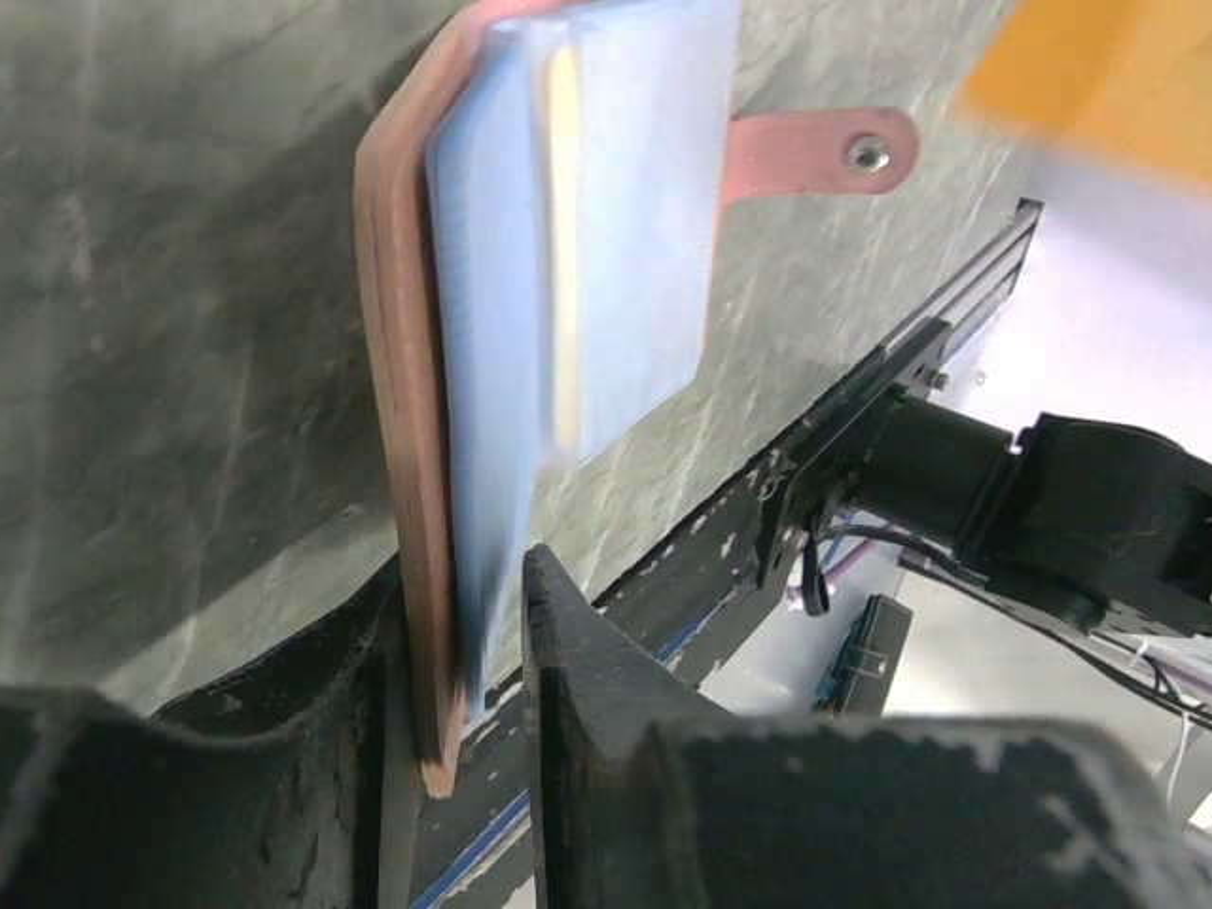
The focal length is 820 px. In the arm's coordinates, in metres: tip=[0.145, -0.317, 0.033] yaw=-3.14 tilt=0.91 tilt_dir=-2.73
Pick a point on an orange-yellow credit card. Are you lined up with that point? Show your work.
Orange-yellow credit card: pixel (1165, 86)
Spot straight below the gripper: (376, 497)
Gap right in the image ≈ 0.058 m
Gap up in the image ≈ 0.081 m
Image right, in the arm's axes = (cos(yaw), sin(yaw)) = (cos(-3.14), sin(-3.14)) = (-1.000, -0.002)
Image up, in the arm's axes = (-sin(yaw), cos(yaw)) = (0.002, -1.000)
Move = gap right × image right + gap up × image up = 0.058 × (-1.000, -0.002) + 0.081 × (0.002, -1.000) = (-0.058, -0.081) m
New position = tip + move = (0.145, -0.317) + (-0.058, -0.081) = (0.087, -0.398) m
Distance to move = √((-0.058)² + (-0.081)²) = 0.100 m
Lined up (within 0.02 m)? 0.100 ≥ 0.02, so no
